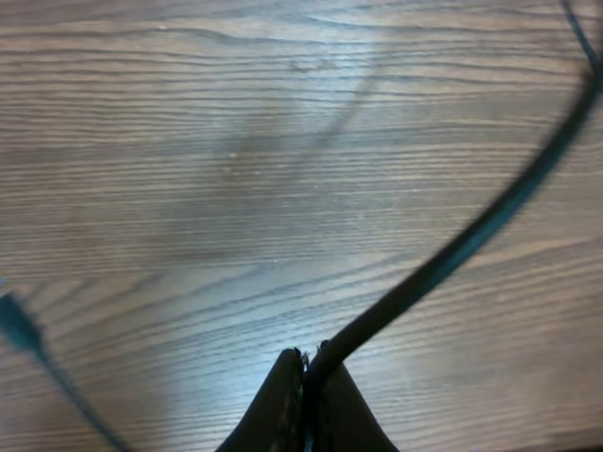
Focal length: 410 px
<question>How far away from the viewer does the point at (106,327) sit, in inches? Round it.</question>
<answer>about 12 in</answer>
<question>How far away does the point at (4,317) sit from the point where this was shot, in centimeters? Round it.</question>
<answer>about 29 cm</answer>
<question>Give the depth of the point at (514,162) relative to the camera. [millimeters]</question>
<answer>about 288 mm</answer>
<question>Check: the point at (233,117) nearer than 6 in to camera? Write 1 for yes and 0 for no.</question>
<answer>0</answer>
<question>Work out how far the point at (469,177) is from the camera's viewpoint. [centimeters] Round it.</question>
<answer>about 29 cm</answer>
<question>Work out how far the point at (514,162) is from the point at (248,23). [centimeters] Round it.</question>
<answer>about 21 cm</answer>
